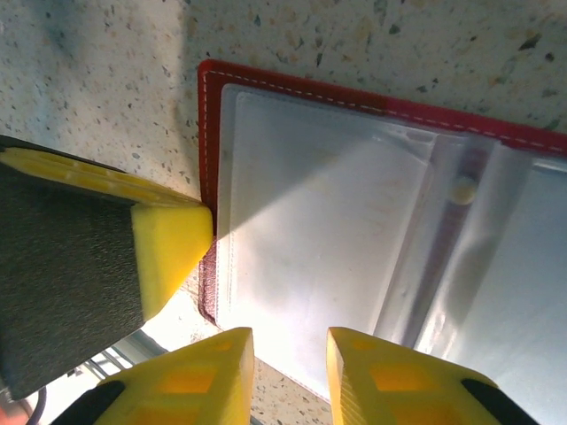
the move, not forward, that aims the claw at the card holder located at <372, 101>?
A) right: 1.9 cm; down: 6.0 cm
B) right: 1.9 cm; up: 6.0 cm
B
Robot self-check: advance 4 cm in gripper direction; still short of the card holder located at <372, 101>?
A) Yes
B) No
B
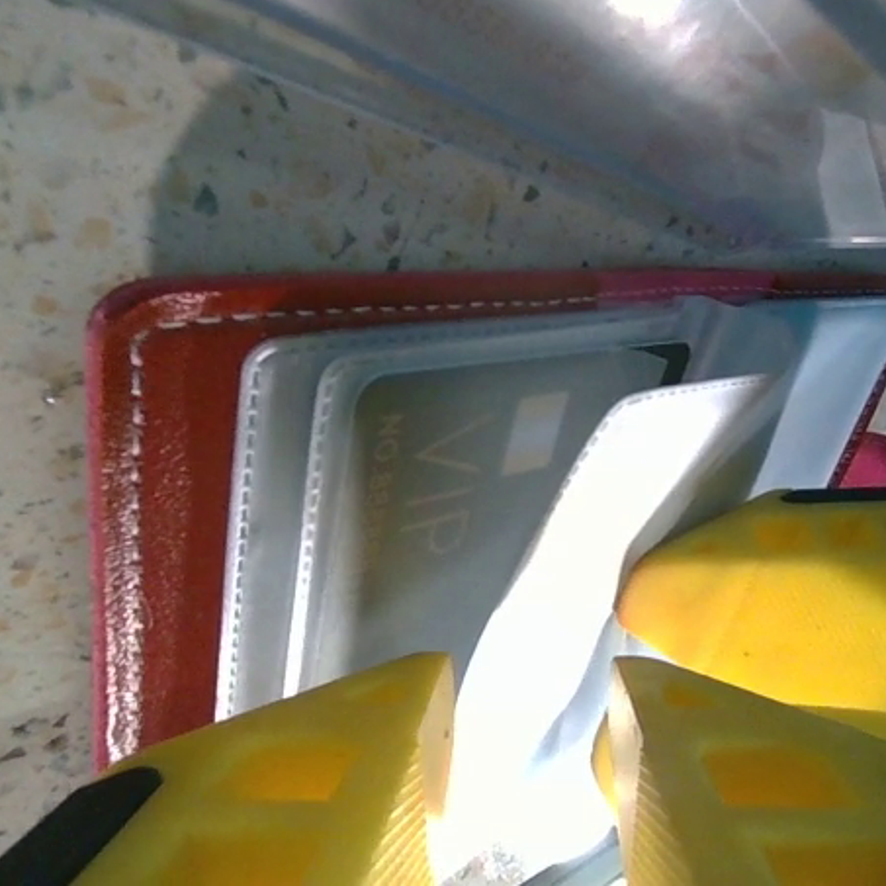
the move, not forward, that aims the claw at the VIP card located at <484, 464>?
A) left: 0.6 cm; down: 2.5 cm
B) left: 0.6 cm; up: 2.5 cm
B
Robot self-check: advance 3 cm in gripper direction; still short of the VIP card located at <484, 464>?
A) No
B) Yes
A
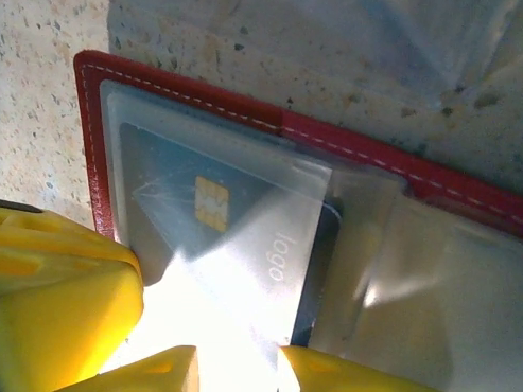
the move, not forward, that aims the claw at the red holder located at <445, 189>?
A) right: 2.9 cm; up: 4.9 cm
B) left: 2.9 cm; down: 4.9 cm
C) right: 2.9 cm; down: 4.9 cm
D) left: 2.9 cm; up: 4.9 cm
A
